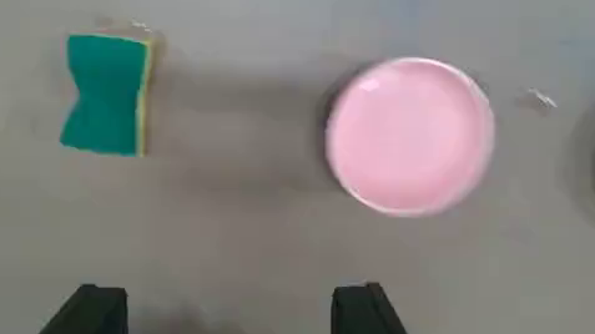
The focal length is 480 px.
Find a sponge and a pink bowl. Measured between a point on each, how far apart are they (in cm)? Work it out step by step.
Sponge: pixel (107, 65), depth ≈ 42.6 cm
Pink bowl: pixel (411, 130), depth ≈ 44.6 cm
Offset in the image plane ≈ 28.0 cm
Depth offset = 44.6 - 42.6 = 2.0 cm
Distance = √(offset in the image plane² + depth offset²) = √(28.0² + 2.0²) = 28.1 cm
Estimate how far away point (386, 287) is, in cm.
50.4
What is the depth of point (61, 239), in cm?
49.0
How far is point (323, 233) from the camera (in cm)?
48.9
